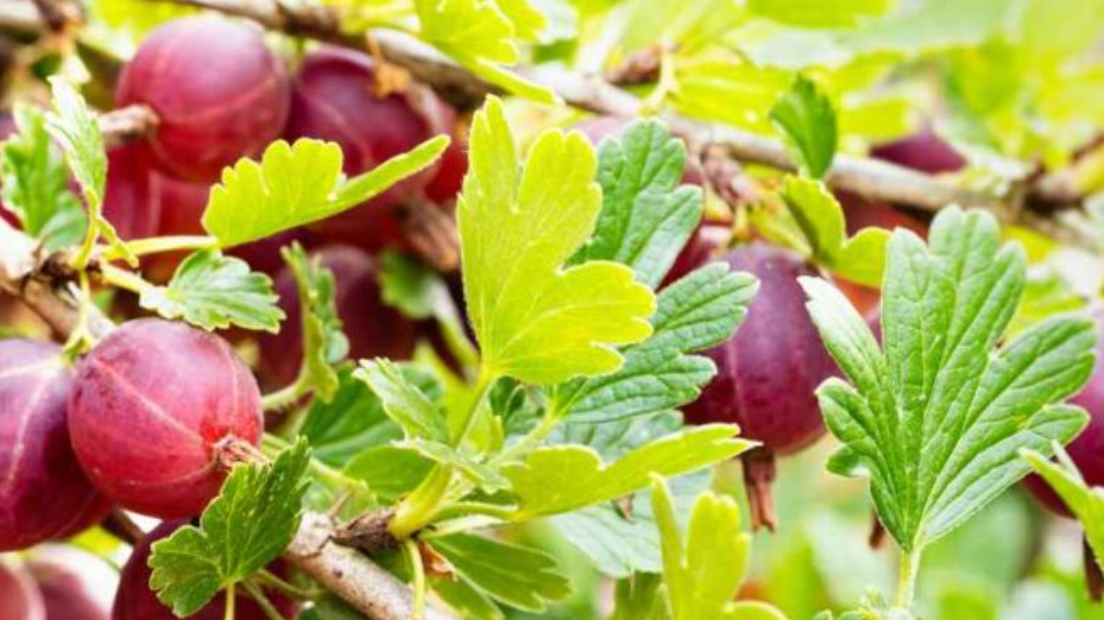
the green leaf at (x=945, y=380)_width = 25 mm
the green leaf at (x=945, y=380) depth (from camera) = 242 mm
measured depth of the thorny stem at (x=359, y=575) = 245 mm
